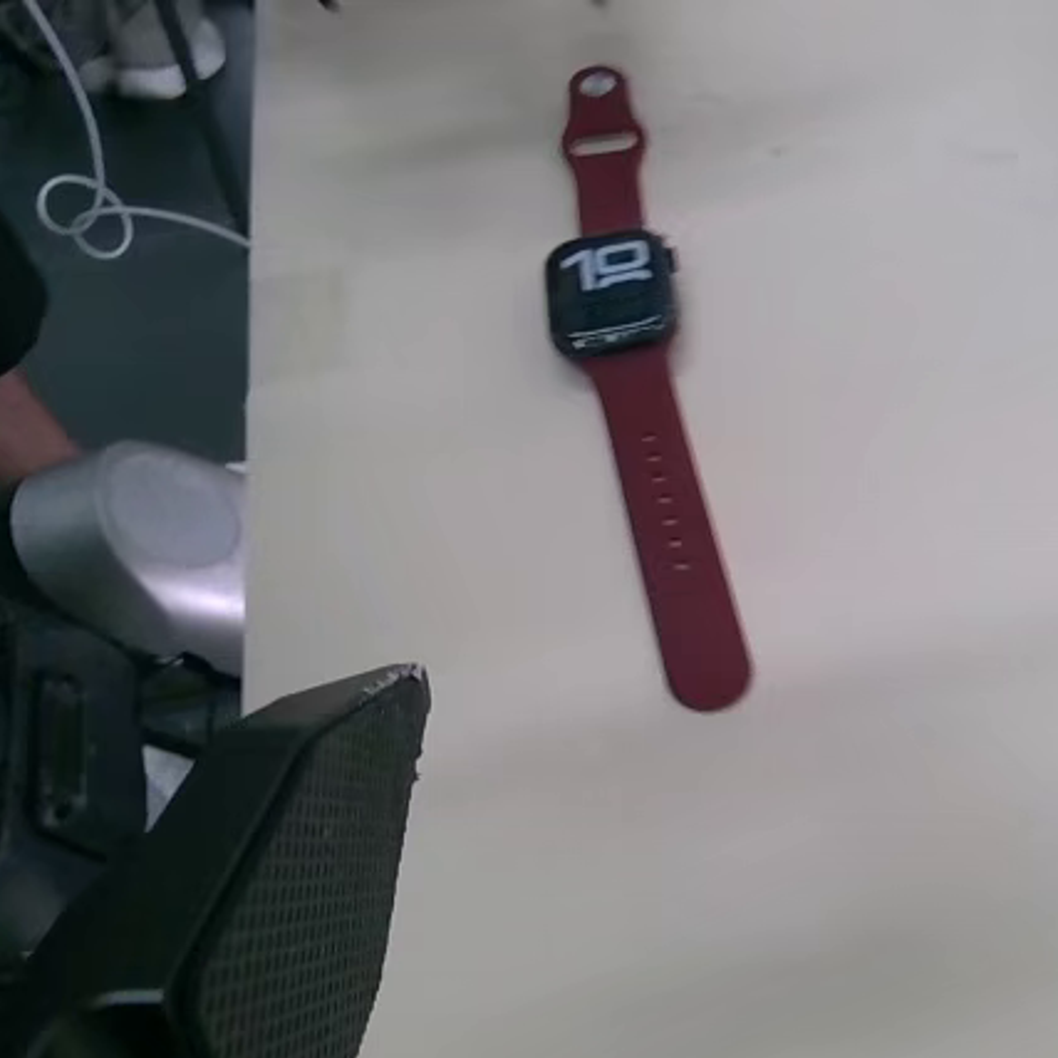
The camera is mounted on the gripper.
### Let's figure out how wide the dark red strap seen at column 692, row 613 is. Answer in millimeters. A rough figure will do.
About 18 mm across.

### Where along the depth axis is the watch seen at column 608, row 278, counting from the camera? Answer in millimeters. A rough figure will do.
Its depth is about 262 mm.

